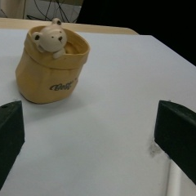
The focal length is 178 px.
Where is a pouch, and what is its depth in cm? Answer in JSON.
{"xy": [51, 66], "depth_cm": 19.4}
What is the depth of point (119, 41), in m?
0.51
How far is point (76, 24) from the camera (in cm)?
55.4
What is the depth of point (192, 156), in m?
0.07
